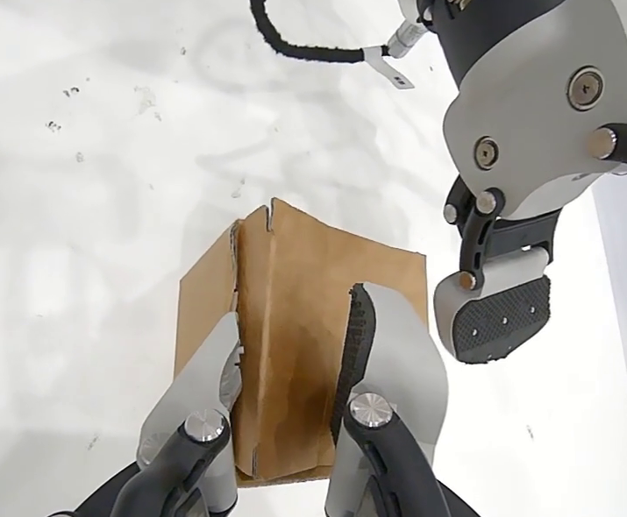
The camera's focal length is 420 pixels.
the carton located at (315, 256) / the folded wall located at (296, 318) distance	2.3 centimeters
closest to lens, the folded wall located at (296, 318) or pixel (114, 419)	the folded wall located at (296, 318)
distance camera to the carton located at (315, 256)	14.3 centimeters
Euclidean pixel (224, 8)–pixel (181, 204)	13.0 centimeters
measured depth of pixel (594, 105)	13.0 centimeters
